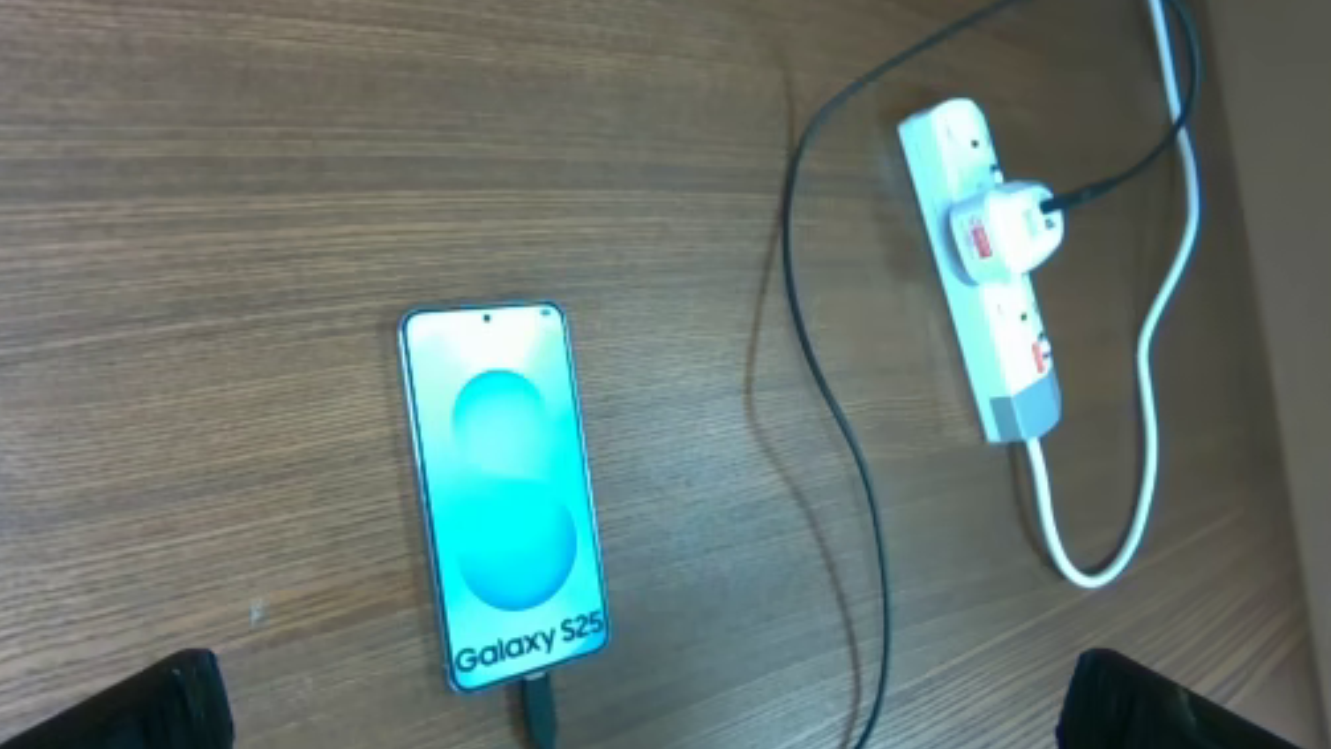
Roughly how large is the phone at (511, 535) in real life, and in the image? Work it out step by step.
Real span ≈ 14.4 cm
Opposite edges: (480, 307), (531, 674)
Span in the image = sqrt((531 - 480)^2 + (674 - 307)^2) = 371 px
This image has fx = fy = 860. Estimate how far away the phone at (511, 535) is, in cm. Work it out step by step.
Depth = focal length * real span / span in the image = 860 * 14.4 / 371 = 33.4 cm
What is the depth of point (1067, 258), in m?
0.594
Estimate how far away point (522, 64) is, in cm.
36.8
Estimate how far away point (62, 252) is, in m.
0.268
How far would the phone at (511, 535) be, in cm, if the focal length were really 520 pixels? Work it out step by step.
Depth = focal length * real span / span in the image = 520 * 14.4 / 371 = 20.2 cm
